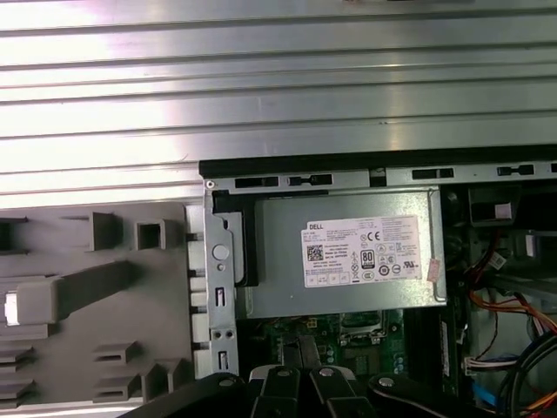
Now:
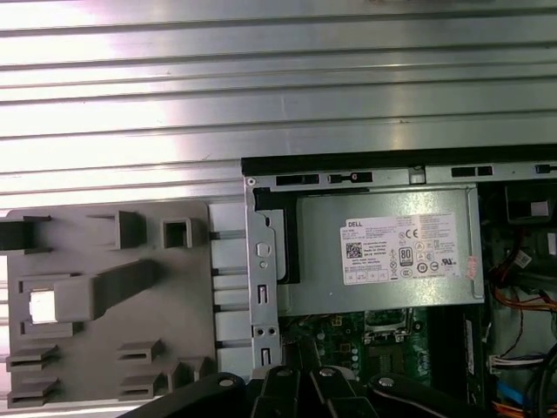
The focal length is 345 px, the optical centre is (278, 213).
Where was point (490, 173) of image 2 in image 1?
[451, 175]
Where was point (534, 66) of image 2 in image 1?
[513, 67]
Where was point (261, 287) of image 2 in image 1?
[219, 290]
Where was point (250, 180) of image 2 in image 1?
[209, 183]
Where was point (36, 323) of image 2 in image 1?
[11, 325]
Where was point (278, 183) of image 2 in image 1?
[237, 185]
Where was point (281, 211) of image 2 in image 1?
[239, 213]
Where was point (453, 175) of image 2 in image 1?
[414, 177]
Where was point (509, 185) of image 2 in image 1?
[472, 188]
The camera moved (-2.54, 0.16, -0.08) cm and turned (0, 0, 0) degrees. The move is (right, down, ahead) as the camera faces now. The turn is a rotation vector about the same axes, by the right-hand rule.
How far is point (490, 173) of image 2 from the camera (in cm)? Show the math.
Same point in image 1: (451, 175)
Lens distortion: small
Corrected for the turn = (451, 175) rotated by (0, 0, 0) degrees = (451, 175)
Parallax in x = 451 - 490 = -39 px
Pixels from centre = 451 - 278 = 173 px
Depth = (focal length * move right - pixels from centre * move ahead) / parallax = (345 * (-2.54) - 173 * (-0.08)) / (-39) = (-876.3 - (-13.84)) / (-39) = -862.46 / (-39) = 22.1 cm
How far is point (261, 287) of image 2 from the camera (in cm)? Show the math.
Same point in image 1: (219, 290)
Lens distortion: small
Corrected for the turn = (219, 290) rotated by (0, 0, 0) degrees = (219, 290)
Parallax in x = 219 - 261 = -42 px
Pixels from centre = 219 - 278 = -59 px
Depth = (focal length * move right - pixels from centre * move ahead) / parallax = (345 * (-2.54) - (-59) * (-0.08)) / (-42) = (-876.3 - 4.72) / (-42) = -881.02 / (-42) = 21.0 cm
